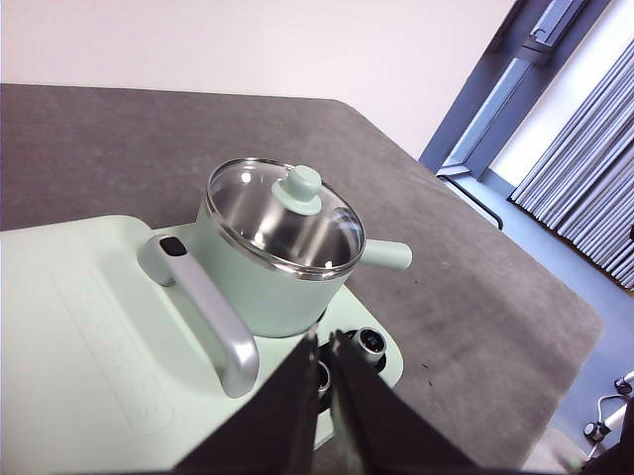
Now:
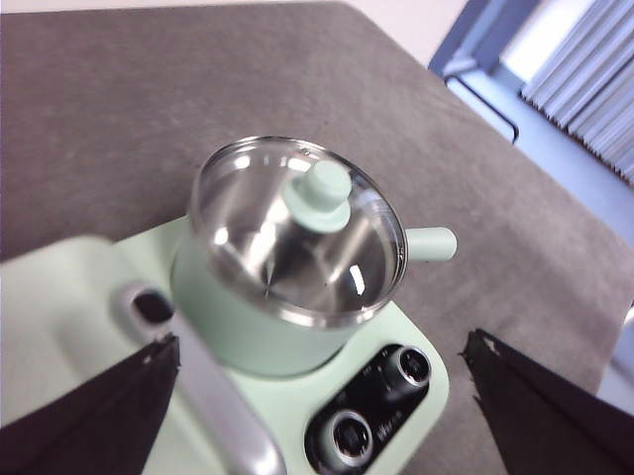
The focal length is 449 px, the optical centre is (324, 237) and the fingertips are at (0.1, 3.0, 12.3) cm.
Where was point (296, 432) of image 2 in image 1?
[276, 363]
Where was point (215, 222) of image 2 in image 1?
[224, 212]
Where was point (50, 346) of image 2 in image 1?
[95, 270]
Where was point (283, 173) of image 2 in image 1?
[273, 182]
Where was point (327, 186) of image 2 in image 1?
[303, 179]
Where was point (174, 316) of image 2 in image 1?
[188, 254]
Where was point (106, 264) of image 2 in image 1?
[139, 230]
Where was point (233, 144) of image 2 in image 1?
[237, 160]
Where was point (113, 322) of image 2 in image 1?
[142, 263]
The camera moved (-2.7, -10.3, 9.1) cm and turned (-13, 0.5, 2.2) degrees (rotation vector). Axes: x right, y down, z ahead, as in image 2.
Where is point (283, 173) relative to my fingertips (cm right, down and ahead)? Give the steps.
Same point in image 1: (273, 182)
Lens distortion: small
Corrected for the turn = (273, 182) rotated by (13, -0.5, -2.2) degrees = (262, 76)
Parallax in y = 76 - 173 = -97 px
Pixels from centre = 76 - 237 = -161 px
Depth = (focal length * move down - pixels from centre * move ahead) / parallax = (449 * (-10.3) - (-161) * 9.1) / (-97) = (-4624.7 - (-1465.1)) / (-97) = -3159.6 / (-97) = 32.6 cm
Right of the camera = (x - centre x) * depth / focal length = (283 - 324) * 32.6 / 449 = -3.0 cm
Down from the camera = (y - centre y) * depth / focal length = (173 - 237) * 32.6 / 449 = -4.6 cm
From the fingertips = (right, down, depth) - fingertips = (-3.0, -4.6, 32.6) - (0.1, 3.0, 12.3) = (-3.1, -7.6, 20.3) cm
Between the fingers? no
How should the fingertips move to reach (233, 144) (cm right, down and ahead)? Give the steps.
Same point in image 1: (237, 160)
Lens distortion: small
Corrected for the turn = (237, 160) rotated by (13, -0.5, -2.2) degrees = (222, 53)
Parallax in y = 53 - 144 = -91 px
Pixels from centre = 53 - 237 = -184 px
Depth = (focal length * move down - pixels from centre * move ahead) / parallax = (449 * (-10.3) - (-184) * 9.1) / (-91) = (-4624.7 - (-1674.4)) / (-91) = -2950.3 / (-91) = 32.4 cm
Right of the camera = (x - centre x) * depth / focal length = (233 - 324) * 32.4 / 449 = -6.6 cm
Down from the camera = (y - centre y) * depth / focal length = (144 - 237) * 32.4 / 449 = -6.7 cm
From the fingertips = (right, down, depth) - fingertips = (-6.6, -6.7, 32.4) - (0.1, 3.0, 12.3) = (-6.7, -9.7, 20.1) cm
Between the fingers? no
